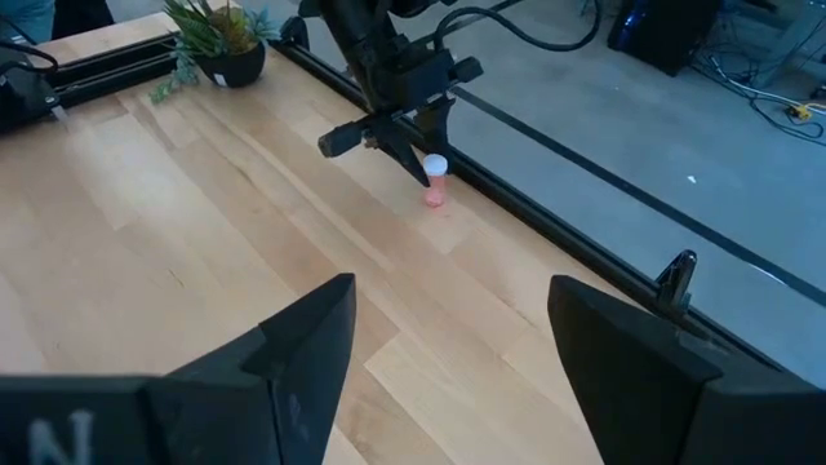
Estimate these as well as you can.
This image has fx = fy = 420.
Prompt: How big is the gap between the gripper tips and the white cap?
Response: 13.8 inches.

